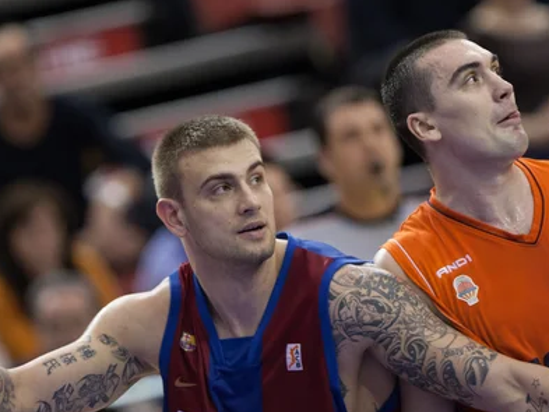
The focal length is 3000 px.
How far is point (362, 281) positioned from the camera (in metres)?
8.59

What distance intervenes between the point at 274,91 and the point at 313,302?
449 inches

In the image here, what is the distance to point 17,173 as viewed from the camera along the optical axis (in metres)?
16.7

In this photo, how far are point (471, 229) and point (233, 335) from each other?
805 millimetres

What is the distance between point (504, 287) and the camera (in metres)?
8.53

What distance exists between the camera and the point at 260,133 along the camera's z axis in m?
19.7

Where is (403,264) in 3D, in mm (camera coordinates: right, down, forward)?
(372, 170, 8678)

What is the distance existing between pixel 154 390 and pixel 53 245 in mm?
1910

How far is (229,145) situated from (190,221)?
26 cm

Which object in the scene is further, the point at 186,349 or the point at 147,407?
the point at 147,407

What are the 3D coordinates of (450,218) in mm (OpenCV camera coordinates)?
(518, 37, 8818)

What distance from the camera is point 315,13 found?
2059cm

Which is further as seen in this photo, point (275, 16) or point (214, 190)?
point (275, 16)

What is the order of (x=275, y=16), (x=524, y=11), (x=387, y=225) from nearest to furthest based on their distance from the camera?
(x=387, y=225)
(x=524, y=11)
(x=275, y=16)

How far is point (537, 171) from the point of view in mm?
9012

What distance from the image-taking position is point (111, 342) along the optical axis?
29.7 feet

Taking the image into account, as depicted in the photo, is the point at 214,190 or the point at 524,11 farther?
the point at 524,11

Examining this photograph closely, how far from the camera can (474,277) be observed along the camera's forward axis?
28.1ft

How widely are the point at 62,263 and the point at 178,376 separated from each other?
237 inches

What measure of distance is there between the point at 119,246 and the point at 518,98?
2.35 m

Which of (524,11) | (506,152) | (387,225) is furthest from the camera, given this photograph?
(524,11)

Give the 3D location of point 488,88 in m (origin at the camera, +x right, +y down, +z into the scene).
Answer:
(0.62, -0.34, 8.65)

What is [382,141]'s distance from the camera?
1312 cm
